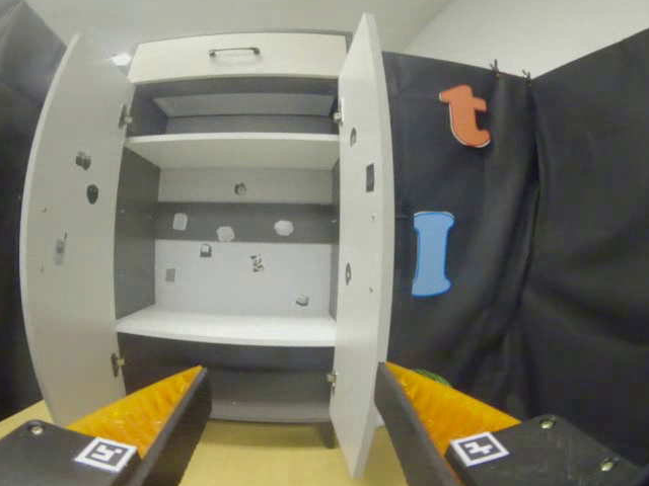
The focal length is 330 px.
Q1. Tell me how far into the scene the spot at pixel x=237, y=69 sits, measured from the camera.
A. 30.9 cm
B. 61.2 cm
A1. B

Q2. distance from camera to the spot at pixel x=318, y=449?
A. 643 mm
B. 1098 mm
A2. A

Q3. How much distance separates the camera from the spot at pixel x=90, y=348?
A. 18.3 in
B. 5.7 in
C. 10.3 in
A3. A

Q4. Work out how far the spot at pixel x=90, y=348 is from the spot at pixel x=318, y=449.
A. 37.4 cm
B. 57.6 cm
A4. B

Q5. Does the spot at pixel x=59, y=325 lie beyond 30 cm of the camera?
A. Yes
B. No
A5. A

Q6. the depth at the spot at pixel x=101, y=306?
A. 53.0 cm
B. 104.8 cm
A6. A

